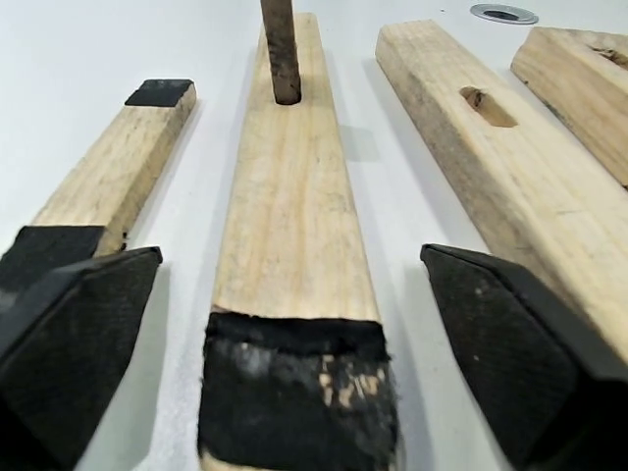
the surface at 387,77 z distance from camera: 193 mm
farther from camera (the surface at 371,327 vs the surface at 476,169): the surface at 476,169
how much farther the surface at 225,130 is than the surface at 301,204: 73 mm
camera depth of the surface at 437,270: 86 mm
line length the surface at 225,130 to the surface at 387,77: 112 mm
sensor-to-surface at 284,171 distance: 92 mm
3D distance between the surface at 301,204 and the surface at 371,327: 39 mm
spatial distance the surface at 437,270 to the surface at 476,169: 50 mm
